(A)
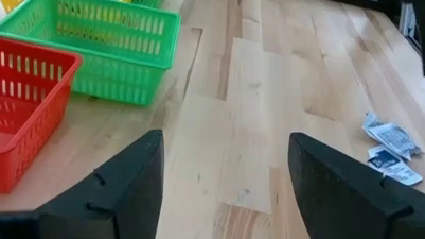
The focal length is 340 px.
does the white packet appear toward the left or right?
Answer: right
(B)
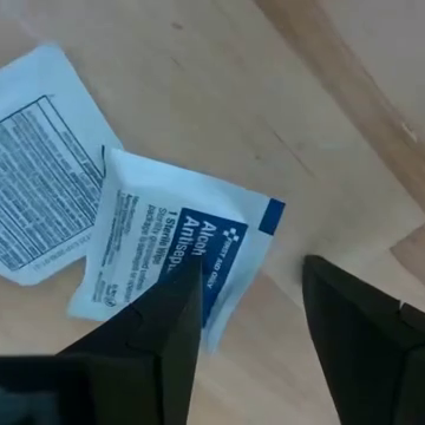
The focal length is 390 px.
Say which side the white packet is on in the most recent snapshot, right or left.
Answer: left
